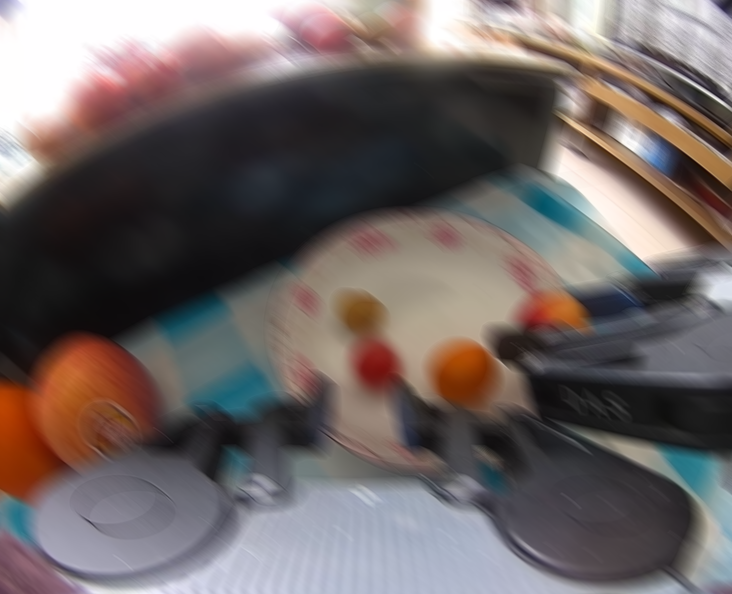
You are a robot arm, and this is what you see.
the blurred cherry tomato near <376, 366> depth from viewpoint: 176 mm
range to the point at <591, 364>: 91 mm
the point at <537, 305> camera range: 153 mm
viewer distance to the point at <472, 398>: 168 mm
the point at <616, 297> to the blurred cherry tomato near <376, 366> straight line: 126 mm
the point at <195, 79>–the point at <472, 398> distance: 260 mm
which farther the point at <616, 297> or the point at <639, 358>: The point at <616, 297>
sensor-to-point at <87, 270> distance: 178 mm
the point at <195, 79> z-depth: 167 mm
